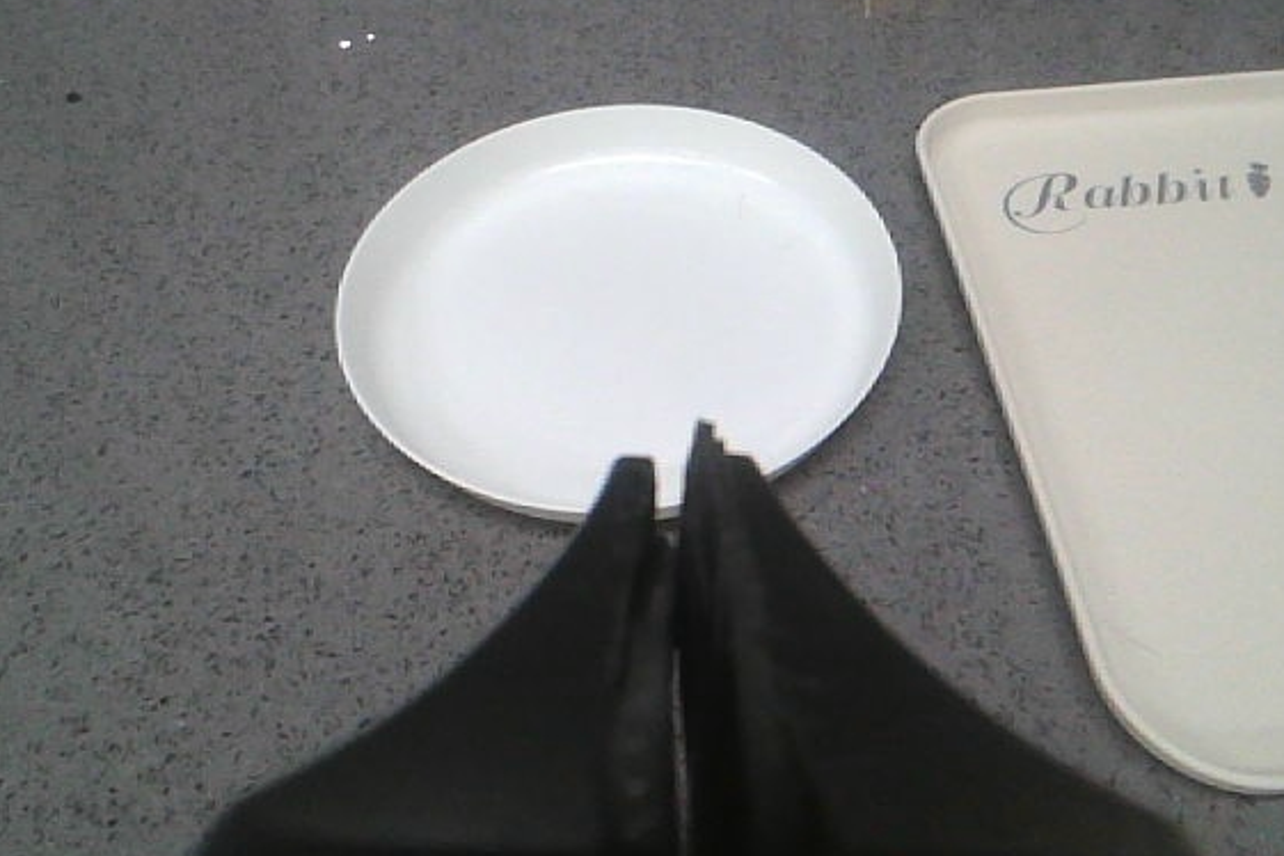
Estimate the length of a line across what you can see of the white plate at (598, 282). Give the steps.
Physical size: about 17.9 cm
Opposite edges: (340, 338), (900, 281)
Size in pixels = sqrt((900 - 340)^2 + (338 - 281)^2) = 563 px
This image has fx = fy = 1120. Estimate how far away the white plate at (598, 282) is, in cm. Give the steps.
Depth = focal length * physical size / size in pixels = 1120 * 17.9 / 563 = 35.6 cm
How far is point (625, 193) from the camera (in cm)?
42.5
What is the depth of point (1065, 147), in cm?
43.1
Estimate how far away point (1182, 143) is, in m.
0.429
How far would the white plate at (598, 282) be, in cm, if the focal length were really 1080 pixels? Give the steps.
Depth = focal length * physical size / size in pixels = 1080 * 17.9 / 563 = 34.3 cm
